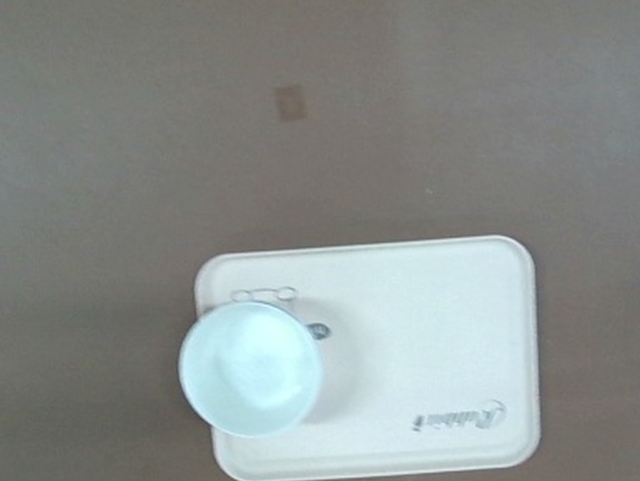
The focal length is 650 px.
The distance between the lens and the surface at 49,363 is 62.5 centimeters.
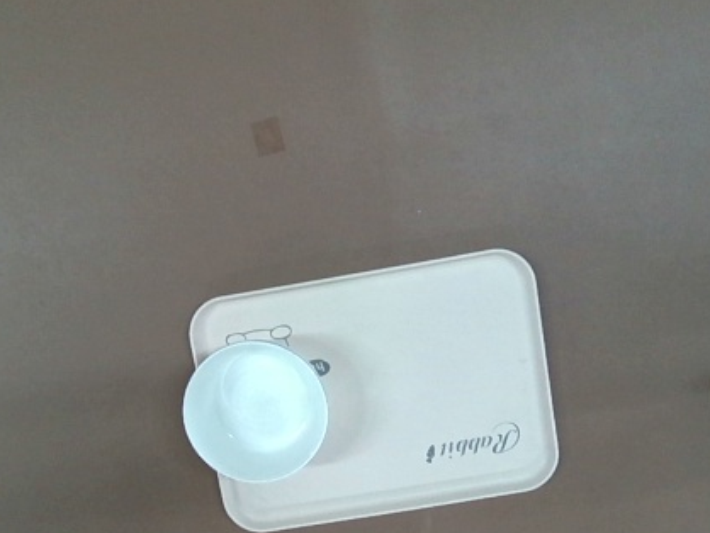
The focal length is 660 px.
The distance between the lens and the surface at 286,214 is 57.8 centimeters.
